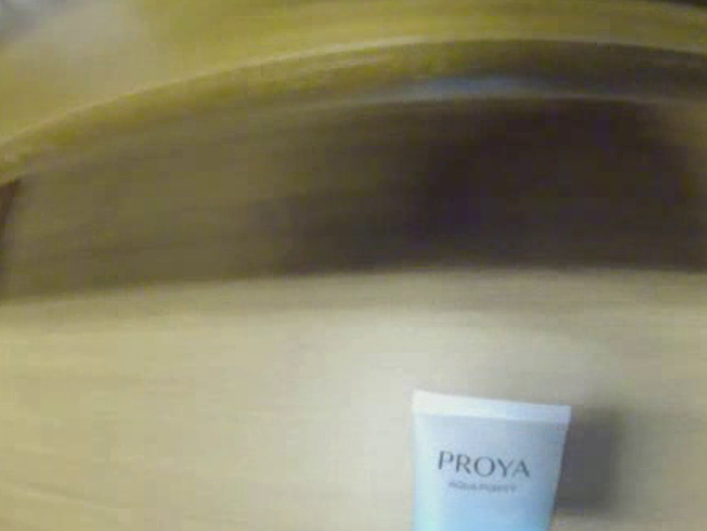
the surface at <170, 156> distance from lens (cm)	24
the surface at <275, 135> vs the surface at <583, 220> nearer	surface at <583, 220>
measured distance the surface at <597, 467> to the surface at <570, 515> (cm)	2
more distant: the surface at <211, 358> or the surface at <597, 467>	surface at <211, 358>
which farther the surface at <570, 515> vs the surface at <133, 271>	surface at <133, 271>
